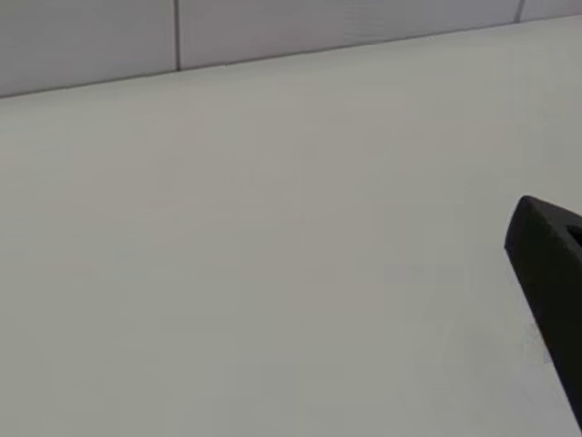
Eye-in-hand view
Q1. How far into the scene is the point at (525, 191), counting from the camera?
1: 267.2 cm
2: 77.5 cm
3: 143.9 cm
4: 496.3 cm
A1. 2

Q2. The point at (121, 386) or the point at (333, 249), farther from camera?
1: the point at (333, 249)
2: the point at (121, 386)
A2. 1

Q3. Has the point at (310, 136) got more than 50 cm of space between it and the camera?
1: Yes
2: No
A3. 1

Q4. Of the point at (115, 347) and the point at (312, 174), which sits deeper in the scene?
1: the point at (312, 174)
2: the point at (115, 347)
A4. 1

Q5. Estimate the distance between the camera and the point at (448, 273).
1: 68.9 cm
2: 138.2 cm
A5. 1

Q6. What is the direct line distance between the point at (525, 191) and the point at (333, 249)?
1: 29.6 cm
2: 19.7 cm
3: 13.2 cm
A6. 2

